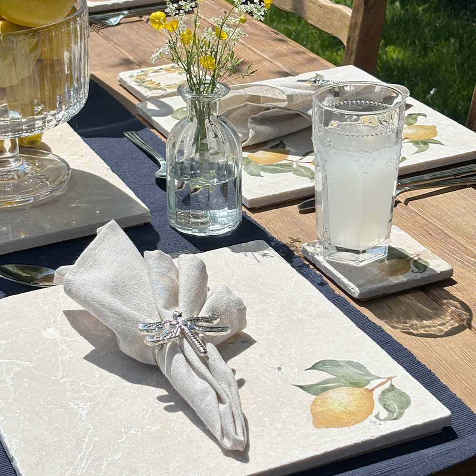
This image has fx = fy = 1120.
Which object is physically larger, the silver dragonfly napkin ring located at (183, 328) or the clear glass bottle vase located at (203, 167)?
Answer: clear glass bottle vase
So how far away from us is the glass tumbler located at (356, 167) in this picture? I need it in inches. No need to be exact. Just the number.
Answer: 38
In the real world, how wide is the glass tumbler located at (356, 167)? I need it in inches. No need to be exact. Just the number.
Answer: 3
Could you tell me how long the glass tumbler located at (356, 167) is in the real world? I need it in inches. No need to be exact. Just the number.
Answer: 6
Depth reading at the silver dragonfly napkin ring located at (183, 328)? I need it in inches. No need to be exact. Just the number.
Answer: 33
